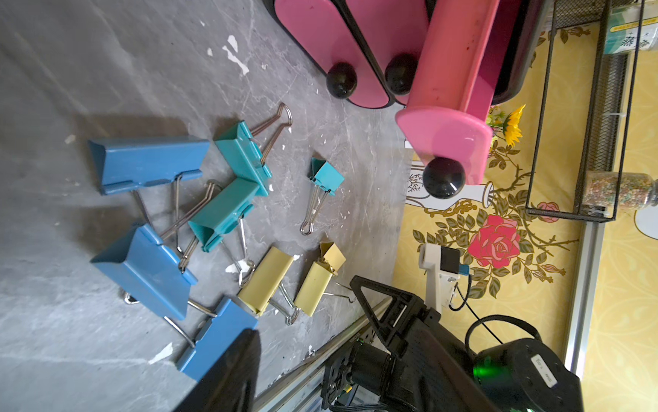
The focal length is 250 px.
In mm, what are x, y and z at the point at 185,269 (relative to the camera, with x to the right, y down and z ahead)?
(-88, 36, 155)

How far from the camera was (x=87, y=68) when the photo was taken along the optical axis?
0.114 meters

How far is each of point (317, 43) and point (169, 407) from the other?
285mm

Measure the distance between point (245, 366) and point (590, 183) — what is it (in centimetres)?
66.4

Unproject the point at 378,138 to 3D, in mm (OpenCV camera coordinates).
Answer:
(88, -112, 446)

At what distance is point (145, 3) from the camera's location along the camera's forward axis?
129 millimetres

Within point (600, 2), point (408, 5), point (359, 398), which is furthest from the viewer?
point (600, 2)

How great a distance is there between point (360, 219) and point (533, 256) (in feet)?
1.584

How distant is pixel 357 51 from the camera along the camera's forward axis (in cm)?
21.9

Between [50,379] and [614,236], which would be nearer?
[50,379]

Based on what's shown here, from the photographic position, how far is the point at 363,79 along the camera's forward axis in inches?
10.34

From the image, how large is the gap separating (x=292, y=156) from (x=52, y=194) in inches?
6.60

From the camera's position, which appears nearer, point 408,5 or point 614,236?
point 408,5

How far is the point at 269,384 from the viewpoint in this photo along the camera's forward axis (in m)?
0.274

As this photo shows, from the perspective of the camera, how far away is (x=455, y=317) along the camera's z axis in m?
0.671

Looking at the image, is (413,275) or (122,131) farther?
(413,275)

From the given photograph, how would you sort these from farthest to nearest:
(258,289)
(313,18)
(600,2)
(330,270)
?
1. (600,2)
2. (330,270)
3. (258,289)
4. (313,18)

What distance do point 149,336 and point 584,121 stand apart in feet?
2.826

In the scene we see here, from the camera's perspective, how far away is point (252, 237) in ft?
0.715

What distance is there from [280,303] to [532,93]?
76.4 centimetres

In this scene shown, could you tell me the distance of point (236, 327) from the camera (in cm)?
19.7

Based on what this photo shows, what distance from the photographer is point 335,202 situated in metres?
0.341

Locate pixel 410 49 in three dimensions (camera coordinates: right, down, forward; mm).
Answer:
(66, -119, 203)
